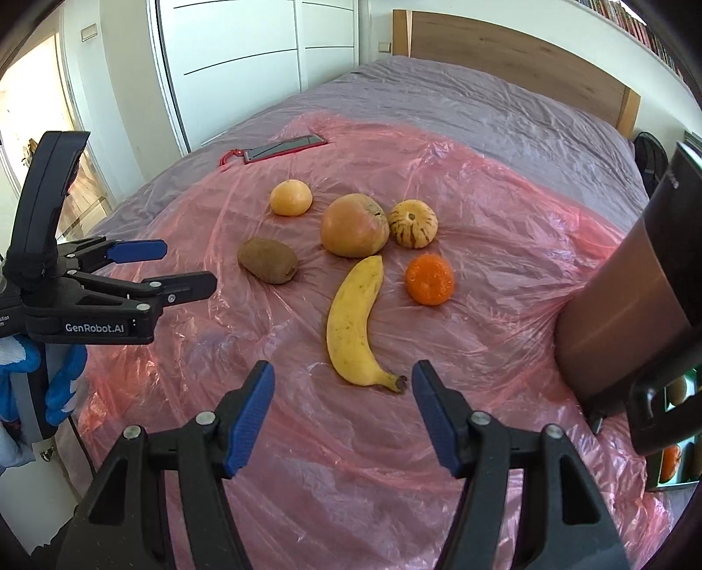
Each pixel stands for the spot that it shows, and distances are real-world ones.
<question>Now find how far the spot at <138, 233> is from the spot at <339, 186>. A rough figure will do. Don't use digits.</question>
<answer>three hundred twenty-seven millimetres</answer>
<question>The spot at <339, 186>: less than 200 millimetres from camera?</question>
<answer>nope</answer>
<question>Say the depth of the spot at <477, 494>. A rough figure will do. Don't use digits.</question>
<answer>forty-four millimetres</answer>
